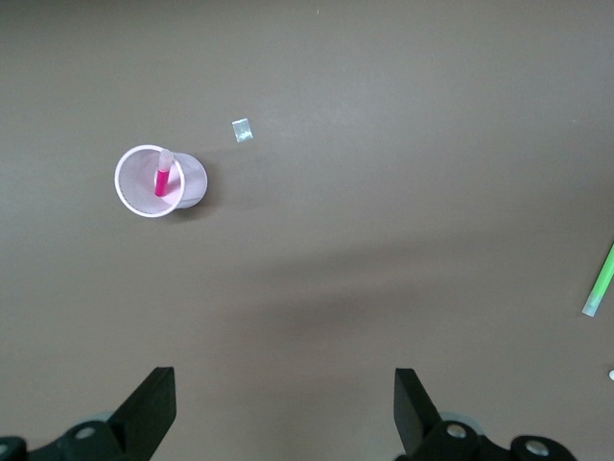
Who's closer to the camera, pixel x=546, y=60 or pixel x=281, y=432? Reply in plain English.
Of pixel x=546, y=60 and pixel x=281, y=432, the camera is closer to pixel x=546, y=60.
depth of pixel x=279, y=332
Reply in plain English.
Measured from the camera, pixel x=279, y=332 is 582 mm away.
Give me the direct distance from pixel x=546, y=60 to pixel x=365, y=353. Reply in plain English.
distance from pixel x=546, y=60 to pixel x=365, y=353 is roughly 492 mm
What's the z-distance of pixel x=422, y=316 from the camera? Reply in plain English.
The depth at pixel x=422, y=316 is 566 mm.
Pixel x=561, y=148 is how far from the camera? Reply in plain English.
Pixel x=561, y=148 is at a depth of 519 mm.
What is the distance between pixel x=422, y=316 and pixel x=281, y=432, measured point to point? Reply in plain English.
A string stretched from pixel x=422, y=316 to pixel x=281, y=432 would measure 300 mm.
Distance from camera to pixel x=36, y=189: does it exceed 1000 mm? (Y/N)
N
Estimate the distance from the camera to pixel x=365, y=353. Reply in plain English.
The camera is separated from pixel x=365, y=353 by 580 mm.
